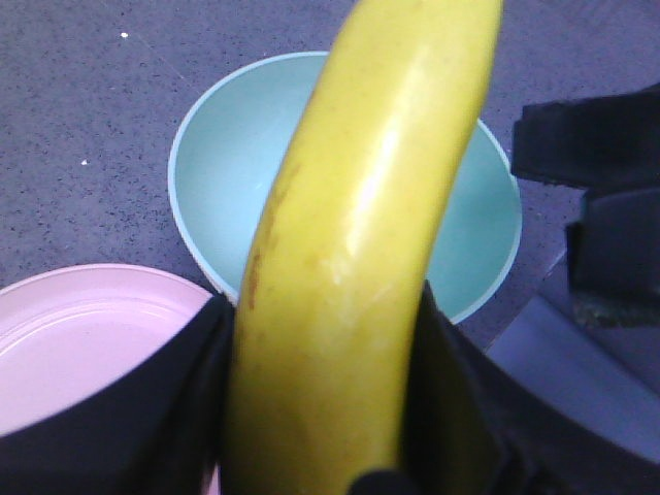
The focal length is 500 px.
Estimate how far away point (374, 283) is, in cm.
9.7
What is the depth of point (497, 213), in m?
0.29
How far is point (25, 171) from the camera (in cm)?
36.1
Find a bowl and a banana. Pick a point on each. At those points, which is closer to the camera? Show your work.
Bowl: pixel (232, 138), depth ≈ 33.0 cm
Banana: pixel (342, 244), depth ≈ 9.7 cm
Comparison: 9.7 < 33.0
Closer: banana
